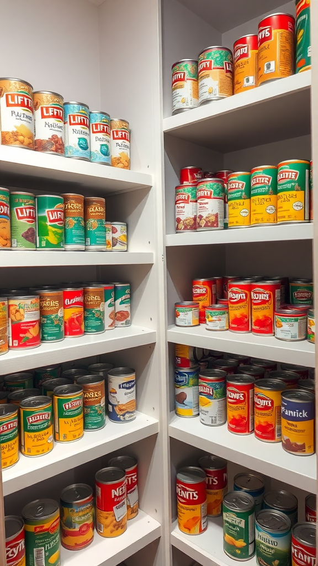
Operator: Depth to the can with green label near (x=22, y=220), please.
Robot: I'd estimate 87.6 centimetres.
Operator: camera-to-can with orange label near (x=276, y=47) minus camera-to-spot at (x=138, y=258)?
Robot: Roughly -16.6 centimetres.
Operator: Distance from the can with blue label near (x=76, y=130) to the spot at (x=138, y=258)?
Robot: Straight line: 26.6 centimetres.
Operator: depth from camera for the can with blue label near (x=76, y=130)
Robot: 92.9 centimetres from the camera.
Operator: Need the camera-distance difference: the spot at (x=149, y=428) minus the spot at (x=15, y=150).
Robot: 21.0 centimetres behind.
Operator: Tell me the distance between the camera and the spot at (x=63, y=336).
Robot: About 94.8 centimetres.
